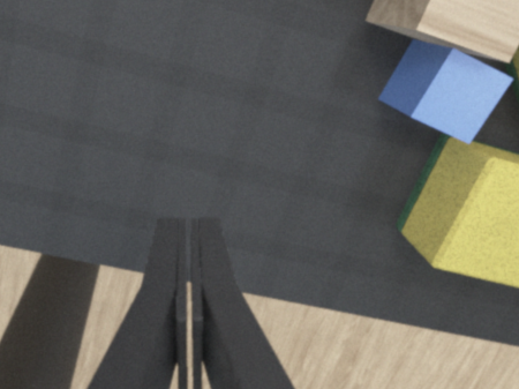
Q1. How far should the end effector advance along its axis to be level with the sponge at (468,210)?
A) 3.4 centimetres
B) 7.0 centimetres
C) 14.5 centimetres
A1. B

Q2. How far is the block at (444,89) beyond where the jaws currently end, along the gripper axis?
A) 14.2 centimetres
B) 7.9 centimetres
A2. B

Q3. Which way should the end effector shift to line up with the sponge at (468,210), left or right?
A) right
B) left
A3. A

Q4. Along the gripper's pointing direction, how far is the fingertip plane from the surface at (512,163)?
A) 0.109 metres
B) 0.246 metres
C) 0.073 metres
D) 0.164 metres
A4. C

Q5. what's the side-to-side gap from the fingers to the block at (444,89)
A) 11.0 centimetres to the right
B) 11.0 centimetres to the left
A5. A

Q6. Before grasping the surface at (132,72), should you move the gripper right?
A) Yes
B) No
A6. B

